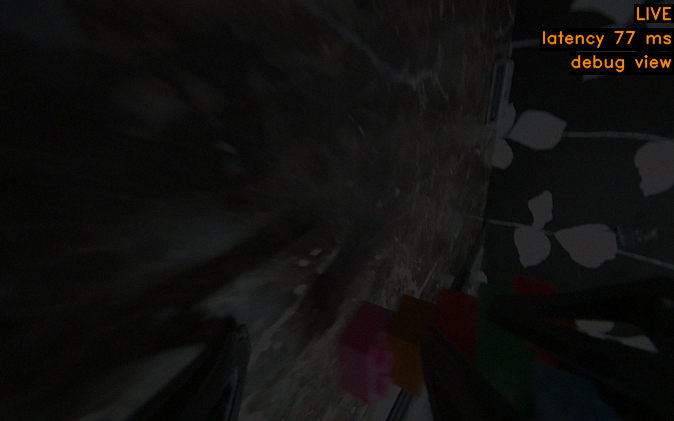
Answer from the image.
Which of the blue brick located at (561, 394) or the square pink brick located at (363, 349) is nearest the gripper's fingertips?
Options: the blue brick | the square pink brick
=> the square pink brick
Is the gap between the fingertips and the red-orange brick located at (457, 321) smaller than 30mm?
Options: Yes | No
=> No
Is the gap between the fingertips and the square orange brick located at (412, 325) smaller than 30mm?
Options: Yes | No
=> No
